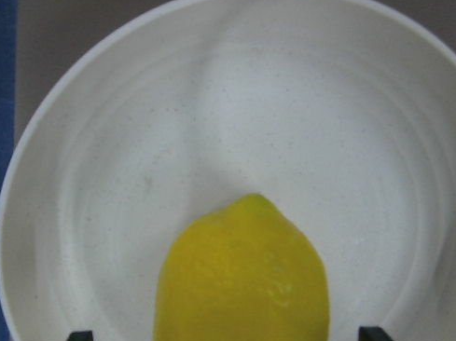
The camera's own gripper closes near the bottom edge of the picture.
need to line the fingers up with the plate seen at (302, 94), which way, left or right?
right
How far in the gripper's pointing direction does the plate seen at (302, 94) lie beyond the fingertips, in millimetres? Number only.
22
